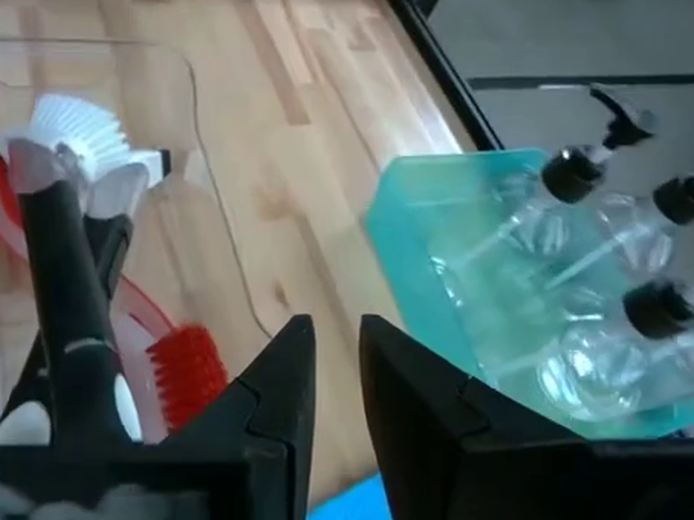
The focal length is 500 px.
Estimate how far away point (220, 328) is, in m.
0.353
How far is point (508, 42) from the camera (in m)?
2.296
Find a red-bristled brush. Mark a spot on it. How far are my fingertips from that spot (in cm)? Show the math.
Where the fingertips would meet: pixel (348, 340), depth ~ 10.9 cm
Red-bristled brush: pixel (188, 367), depth ~ 26.3 cm
Forward = object depth - fingertip depth = 26.3 - 10.9 = 15.4 cm
Right of the fingertips ~ -7.0 cm
Down from the fingertips ~ 4.1 cm
Distance = sqrt(forward**2 + right**2 + down**2) = sqrt(15.4**2 + (-7.0)**2 + 4.1**2) = 17.4 cm
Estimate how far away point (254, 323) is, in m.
0.362
